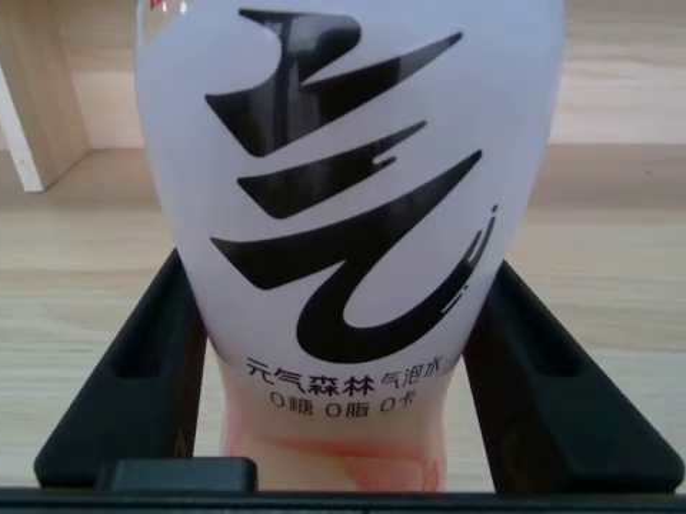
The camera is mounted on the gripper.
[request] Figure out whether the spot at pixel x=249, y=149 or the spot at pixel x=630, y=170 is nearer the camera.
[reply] spot at pixel x=249, y=149
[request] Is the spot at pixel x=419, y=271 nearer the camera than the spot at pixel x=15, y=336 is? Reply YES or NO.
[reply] YES
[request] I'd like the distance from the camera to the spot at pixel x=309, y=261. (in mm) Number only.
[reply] 72
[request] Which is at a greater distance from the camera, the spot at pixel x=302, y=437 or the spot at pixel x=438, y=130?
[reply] spot at pixel x=302, y=437
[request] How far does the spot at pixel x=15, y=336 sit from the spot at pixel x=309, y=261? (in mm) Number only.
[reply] 257
